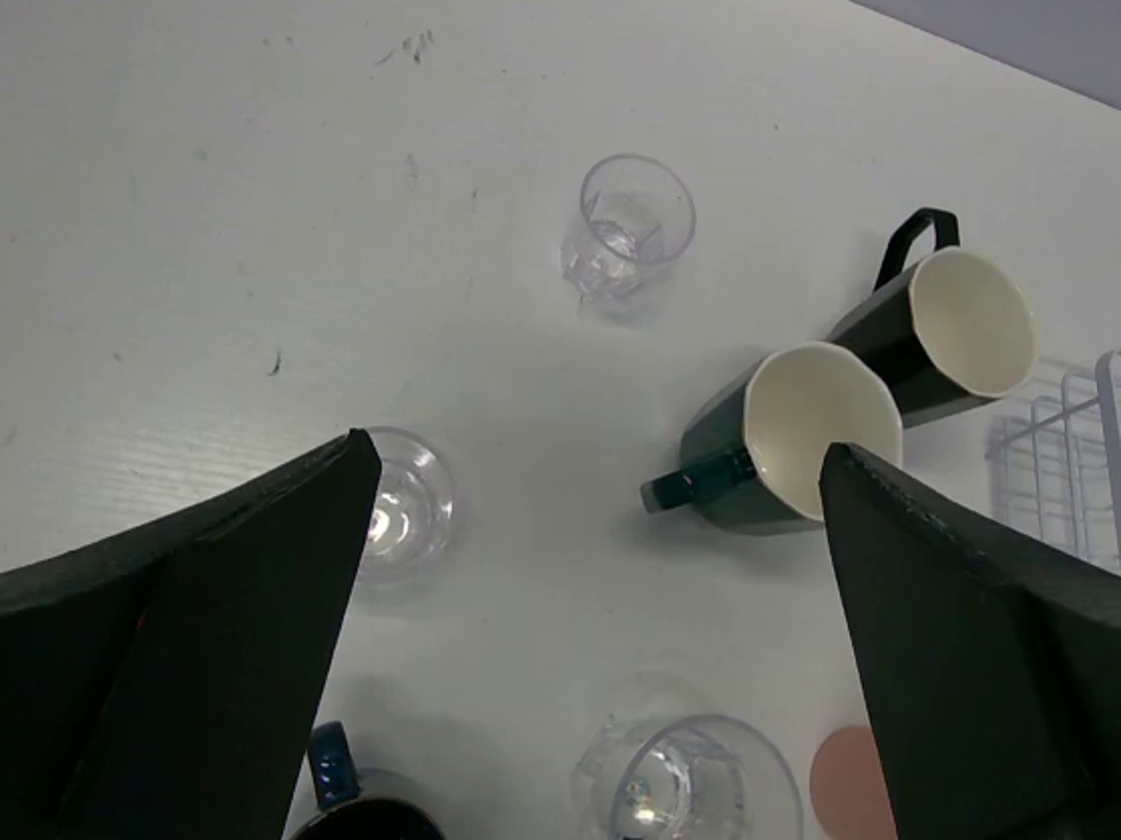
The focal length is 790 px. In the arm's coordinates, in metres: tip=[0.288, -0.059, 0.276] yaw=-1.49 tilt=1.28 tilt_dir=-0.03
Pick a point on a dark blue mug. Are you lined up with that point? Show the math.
Dark blue mug: at (360, 808)
Where the gripper would land, going straight down: (423, 585)
Gap right in the picture ≈ -0.023 m
Gap up in the picture ≈ -0.085 m
Picture right, in the arm's axes = (cos(yaw), sin(yaw)) = (cos(-1.49), sin(-1.49)) = (0.081, -0.997)
Picture up, in the arm's axes = (-sin(yaw), cos(yaw)) = (0.997, 0.081)
Move = gap right * picture right + gap up * picture up = -0.023 * (0.081, -0.997) + (-0.085) * (0.997, 0.081) = (-0.087, 0.016) m
New position = tip + move = (0.288, -0.059) + (-0.087, 0.016) = (0.201, -0.043) m
Length of the move = sqrt((-0.087)^2 + 0.016^2) = 0.088 m
Lined up (within 0.02 m)? 0.088 >= 0.02, so no
